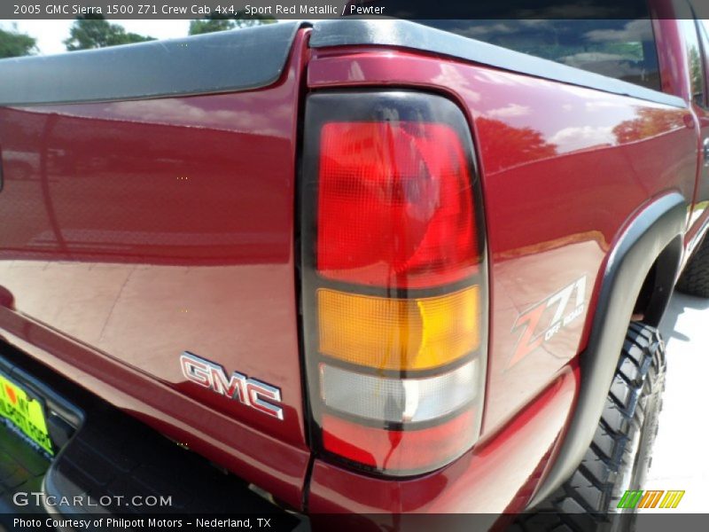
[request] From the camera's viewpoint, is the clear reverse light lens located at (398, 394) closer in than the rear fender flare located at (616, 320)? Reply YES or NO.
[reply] YES
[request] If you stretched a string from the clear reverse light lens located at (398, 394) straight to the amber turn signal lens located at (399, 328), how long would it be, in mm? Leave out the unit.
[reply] 85
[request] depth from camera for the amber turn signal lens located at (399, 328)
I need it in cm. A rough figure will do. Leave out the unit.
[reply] 90
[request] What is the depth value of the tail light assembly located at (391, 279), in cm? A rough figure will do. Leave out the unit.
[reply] 89
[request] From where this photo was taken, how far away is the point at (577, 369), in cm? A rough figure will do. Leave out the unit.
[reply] 123
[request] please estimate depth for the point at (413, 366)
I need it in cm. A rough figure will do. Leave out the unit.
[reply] 92
